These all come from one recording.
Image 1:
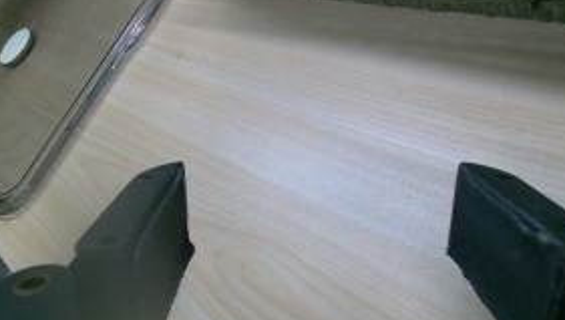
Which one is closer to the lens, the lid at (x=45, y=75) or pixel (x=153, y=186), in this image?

Pixel (x=153, y=186)

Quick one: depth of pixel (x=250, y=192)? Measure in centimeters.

18.2 centimeters

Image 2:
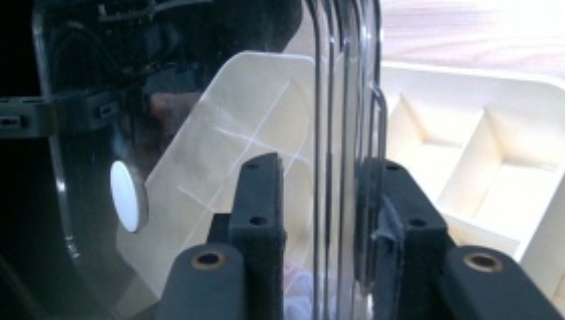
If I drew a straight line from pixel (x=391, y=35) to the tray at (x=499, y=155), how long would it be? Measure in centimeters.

17.8 centimeters

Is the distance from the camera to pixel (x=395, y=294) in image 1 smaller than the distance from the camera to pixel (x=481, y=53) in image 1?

Yes

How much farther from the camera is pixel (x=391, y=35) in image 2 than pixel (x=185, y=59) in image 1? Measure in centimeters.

15.0 centimeters

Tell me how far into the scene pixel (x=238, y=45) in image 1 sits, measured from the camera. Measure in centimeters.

22.6 centimeters

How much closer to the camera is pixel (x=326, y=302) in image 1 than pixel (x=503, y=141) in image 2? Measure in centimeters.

10.5 centimeters

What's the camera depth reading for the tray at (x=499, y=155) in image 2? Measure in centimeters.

25.7 centimeters

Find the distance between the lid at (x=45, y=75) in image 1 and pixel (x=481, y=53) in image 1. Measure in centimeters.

29.4 centimeters

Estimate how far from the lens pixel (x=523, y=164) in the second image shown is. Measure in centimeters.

25.5 centimeters

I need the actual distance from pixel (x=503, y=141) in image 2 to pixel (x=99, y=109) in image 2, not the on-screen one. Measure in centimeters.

26.1 centimeters

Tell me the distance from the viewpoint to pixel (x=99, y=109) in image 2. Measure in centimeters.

30.3 centimeters

